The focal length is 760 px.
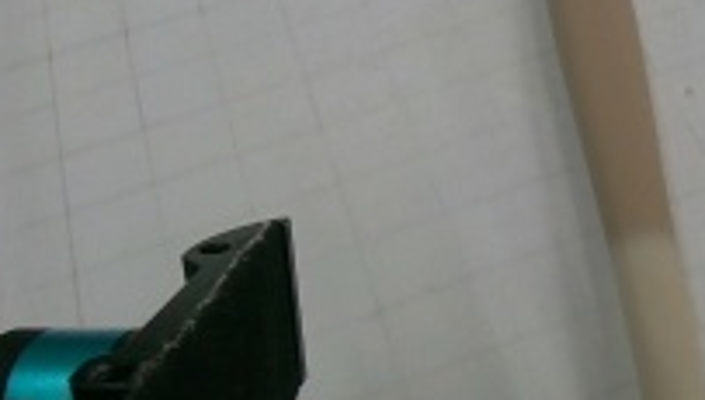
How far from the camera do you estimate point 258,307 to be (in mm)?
94

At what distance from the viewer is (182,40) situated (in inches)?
9.66

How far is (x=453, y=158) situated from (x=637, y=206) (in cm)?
5.3

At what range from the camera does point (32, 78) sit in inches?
9.86

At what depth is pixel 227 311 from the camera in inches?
3.36

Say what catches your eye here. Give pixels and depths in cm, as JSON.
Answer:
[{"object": "handle", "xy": [619, 99], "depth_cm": 18.4}]

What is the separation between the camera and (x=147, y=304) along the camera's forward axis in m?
0.202

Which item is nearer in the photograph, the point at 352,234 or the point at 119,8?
the point at 352,234

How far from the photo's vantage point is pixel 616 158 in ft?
0.582

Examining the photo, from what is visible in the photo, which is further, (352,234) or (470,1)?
(470,1)

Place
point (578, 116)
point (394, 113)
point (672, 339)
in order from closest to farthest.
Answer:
point (672, 339), point (578, 116), point (394, 113)

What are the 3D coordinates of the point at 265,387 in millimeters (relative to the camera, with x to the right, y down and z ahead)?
(-10, 23, 94)

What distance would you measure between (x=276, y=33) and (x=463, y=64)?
0.194 ft

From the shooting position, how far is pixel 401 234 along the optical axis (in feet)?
0.640

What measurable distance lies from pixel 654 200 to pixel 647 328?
0.103ft

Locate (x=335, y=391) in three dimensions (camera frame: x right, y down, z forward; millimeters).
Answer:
(-3, 45, 179)

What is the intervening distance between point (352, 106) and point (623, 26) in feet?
0.256

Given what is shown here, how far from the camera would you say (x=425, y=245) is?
19.2 cm
